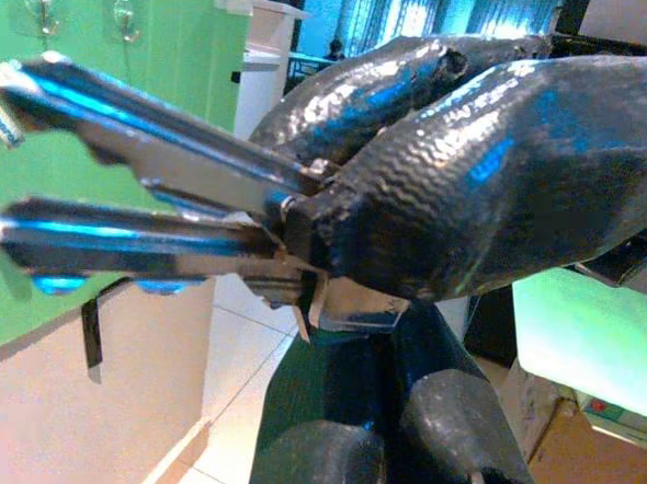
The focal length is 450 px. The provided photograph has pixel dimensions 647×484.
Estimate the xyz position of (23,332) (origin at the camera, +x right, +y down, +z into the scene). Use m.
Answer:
(-0.279, 0.084, 0.409)

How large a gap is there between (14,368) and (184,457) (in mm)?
509

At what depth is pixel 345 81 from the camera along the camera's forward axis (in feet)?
0.20

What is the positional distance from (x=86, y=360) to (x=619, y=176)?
58.1cm

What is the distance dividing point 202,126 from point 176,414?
84.4cm

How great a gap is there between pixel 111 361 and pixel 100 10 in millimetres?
412

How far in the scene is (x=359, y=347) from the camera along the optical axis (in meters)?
0.07

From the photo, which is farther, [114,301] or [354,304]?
[114,301]

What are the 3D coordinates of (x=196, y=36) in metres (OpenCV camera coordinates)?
(-0.142, -0.230, 0.497)

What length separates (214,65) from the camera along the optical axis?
0.54m

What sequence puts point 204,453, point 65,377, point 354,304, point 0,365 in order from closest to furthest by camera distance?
point 354,304
point 0,365
point 65,377
point 204,453

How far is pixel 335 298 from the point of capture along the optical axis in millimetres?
60

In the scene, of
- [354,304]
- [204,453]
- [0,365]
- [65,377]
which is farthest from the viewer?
[204,453]

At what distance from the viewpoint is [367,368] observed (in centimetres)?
6.5

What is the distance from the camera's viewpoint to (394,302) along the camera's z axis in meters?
0.06

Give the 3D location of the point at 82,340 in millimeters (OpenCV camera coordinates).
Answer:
(-274, 112, 500)

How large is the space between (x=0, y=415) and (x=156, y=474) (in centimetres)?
43.4

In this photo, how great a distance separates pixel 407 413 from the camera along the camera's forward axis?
6.0 cm

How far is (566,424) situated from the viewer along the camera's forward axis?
0.60m

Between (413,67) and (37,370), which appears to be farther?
(37,370)

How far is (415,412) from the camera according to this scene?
60 mm

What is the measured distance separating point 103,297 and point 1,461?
7.29 inches
